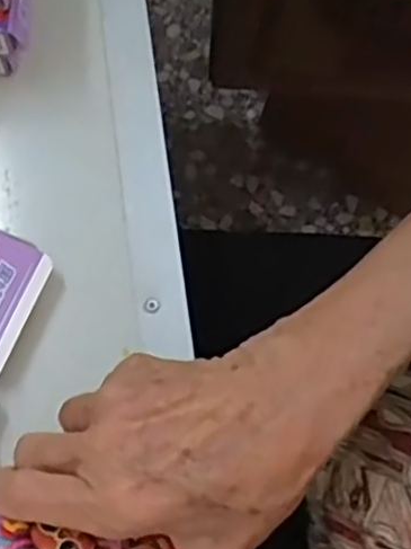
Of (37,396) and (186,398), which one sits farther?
(37,396)

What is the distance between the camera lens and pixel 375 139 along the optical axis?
2.885ft

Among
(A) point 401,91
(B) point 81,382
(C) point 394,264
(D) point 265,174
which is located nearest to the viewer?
(C) point 394,264

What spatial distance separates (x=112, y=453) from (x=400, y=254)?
0.481 ft

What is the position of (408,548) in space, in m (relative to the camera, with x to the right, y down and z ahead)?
(0.093, 0.126, 0.371)

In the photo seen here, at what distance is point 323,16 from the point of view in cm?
67.3

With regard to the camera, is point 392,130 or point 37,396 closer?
point 37,396

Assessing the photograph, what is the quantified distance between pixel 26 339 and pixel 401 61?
50.8 cm

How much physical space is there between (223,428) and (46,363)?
117 mm

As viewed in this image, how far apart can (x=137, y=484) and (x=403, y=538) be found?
6.21 inches

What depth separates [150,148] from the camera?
39.9cm

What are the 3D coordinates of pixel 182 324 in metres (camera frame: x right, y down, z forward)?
(-0.011, 0.024, 0.375)

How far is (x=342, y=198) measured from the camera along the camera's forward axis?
42.54 inches

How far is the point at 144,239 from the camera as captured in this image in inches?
15.24

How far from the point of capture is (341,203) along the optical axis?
3.533 ft

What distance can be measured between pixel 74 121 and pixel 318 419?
21.1cm

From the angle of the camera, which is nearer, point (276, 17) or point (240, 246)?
point (240, 246)

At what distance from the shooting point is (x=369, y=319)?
0.313m

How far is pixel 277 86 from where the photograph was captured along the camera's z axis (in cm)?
81.5

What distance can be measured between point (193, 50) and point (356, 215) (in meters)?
0.336

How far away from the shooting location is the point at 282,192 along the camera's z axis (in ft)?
3.544

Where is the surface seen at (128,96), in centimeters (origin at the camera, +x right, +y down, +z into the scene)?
(-4.1, -9.5, 40.5)

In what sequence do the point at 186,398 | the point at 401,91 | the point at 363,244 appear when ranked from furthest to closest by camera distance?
the point at 401,91, the point at 363,244, the point at 186,398
